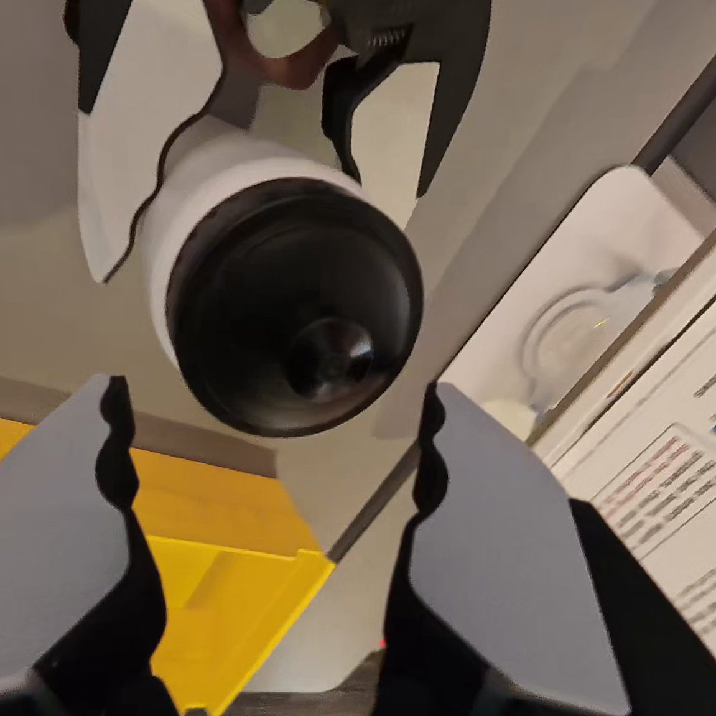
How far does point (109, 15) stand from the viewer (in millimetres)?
128

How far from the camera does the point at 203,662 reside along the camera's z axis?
0.41m

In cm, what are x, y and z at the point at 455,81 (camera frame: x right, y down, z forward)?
(2.6, -8.2, 17.2)

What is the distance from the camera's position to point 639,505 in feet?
1.02

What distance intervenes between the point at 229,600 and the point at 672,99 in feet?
1.64

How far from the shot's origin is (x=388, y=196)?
0.613 ft

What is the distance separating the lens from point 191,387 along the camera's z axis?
0.13 metres

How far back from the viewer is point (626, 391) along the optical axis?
31.3 centimetres

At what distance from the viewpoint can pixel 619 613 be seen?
7.1cm

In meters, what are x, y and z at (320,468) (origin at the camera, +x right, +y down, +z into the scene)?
(-0.038, 0.102, 0.438)

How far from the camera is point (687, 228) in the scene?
45.9 cm

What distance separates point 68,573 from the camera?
63mm

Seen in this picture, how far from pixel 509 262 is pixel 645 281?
132 mm

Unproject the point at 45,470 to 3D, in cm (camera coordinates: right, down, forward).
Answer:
(-5.7, 2.1, 8.1)
